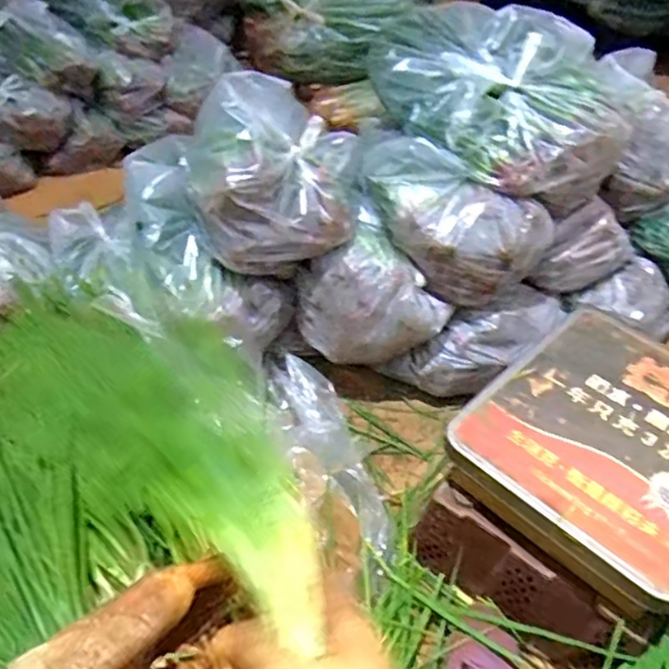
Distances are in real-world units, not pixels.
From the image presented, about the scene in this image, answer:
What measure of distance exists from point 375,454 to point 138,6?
53.12 inches

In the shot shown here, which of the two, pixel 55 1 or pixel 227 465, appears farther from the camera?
pixel 55 1

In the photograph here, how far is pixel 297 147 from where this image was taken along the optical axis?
961mm

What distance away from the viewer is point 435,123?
92.9cm

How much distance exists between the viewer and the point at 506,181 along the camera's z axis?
2.999 feet

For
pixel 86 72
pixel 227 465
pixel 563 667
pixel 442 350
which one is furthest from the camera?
pixel 86 72

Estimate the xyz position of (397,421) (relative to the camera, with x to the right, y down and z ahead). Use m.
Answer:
(0.104, 0.143, 1.046)

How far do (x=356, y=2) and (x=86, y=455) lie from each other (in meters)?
1.422

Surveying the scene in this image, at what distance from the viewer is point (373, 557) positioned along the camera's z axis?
33.50 inches

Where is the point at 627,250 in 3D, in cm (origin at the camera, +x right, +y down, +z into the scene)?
(51.5, -14.9, 111.8)

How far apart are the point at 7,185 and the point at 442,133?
3.560 ft

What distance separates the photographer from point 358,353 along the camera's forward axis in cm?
100.9

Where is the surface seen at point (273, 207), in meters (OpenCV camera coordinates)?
(-0.084, -0.177, 0.885)

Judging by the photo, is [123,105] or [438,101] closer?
[438,101]

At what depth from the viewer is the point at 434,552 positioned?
0.837m

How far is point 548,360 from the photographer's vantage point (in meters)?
0.836

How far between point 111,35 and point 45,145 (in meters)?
0.357

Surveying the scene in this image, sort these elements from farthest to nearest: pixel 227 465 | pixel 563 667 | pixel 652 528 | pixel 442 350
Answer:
pixel 442 350, pixel 563 667, pixel 652 528, pixel 227 465

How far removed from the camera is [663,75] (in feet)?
6.119

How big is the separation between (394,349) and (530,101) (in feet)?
1.381

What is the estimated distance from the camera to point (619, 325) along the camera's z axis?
0.884 metres

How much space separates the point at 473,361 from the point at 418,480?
0.680ft

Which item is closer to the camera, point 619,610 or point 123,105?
point 619,610
